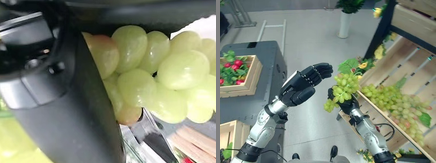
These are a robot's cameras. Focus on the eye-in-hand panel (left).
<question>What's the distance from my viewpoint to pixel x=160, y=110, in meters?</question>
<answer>Approx. 0.093 m.</answer>
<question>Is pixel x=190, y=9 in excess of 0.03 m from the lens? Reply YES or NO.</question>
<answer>YES.</answer>
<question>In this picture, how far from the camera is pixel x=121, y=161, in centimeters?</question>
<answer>Approx. 8.7 cm.</answer>
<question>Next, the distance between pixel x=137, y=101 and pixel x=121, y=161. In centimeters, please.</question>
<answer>Approx. 3.2 cm.</answer>
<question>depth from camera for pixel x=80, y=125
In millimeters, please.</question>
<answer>Approx. 62 mm.</answer>
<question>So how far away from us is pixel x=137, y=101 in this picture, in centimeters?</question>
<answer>Approx. 8.9 cm.</answer>
